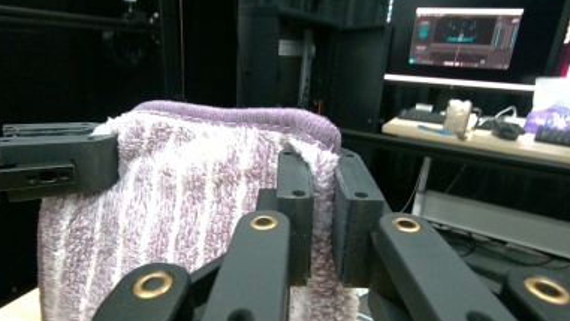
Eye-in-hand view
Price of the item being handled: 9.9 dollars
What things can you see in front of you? I can see a fluffy cloth, black gripper fingers, another dark gripper-like part at the left, a monitor, and a desk with a keyboard and other items on it.
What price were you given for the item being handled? 9.9 dollars
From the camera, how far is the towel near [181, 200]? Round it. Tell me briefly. The camera sees the towel near [181, 200] at a depth of 13 centimeters.
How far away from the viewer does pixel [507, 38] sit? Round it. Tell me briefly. The distance from the camera to pixel [507, 38] is 122 centimeters.
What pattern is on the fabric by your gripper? White stripes on light purple
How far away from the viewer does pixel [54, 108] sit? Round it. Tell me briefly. In this image, the depth of pixel [54, 108] is roughly 110 centimeters.
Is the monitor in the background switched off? No, it's on
